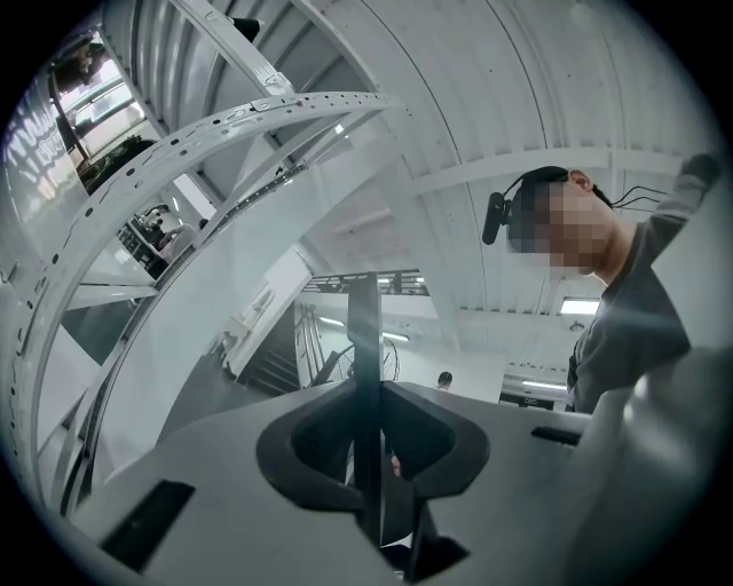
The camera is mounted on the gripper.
### What is the depth value of the spot at pixel [228, 405]?
1.7m

### Tell me the distance between the camera and the spot at pixel [251, 348].
2.1m

### Which one is farther, camera-wise: the spot at pixel [320, 378] or the spot at pixel [255, 240]?
the spot at pixel [320, 378]

### How far does the spot at pixel [462, 228] lie from the point of view of this shot?
1.6m

### How far is the spot at pixel [478, 295] from where the picture was taken?
2.2m

### distance from camera to the spot at pixel [474, 288]?
2.1m

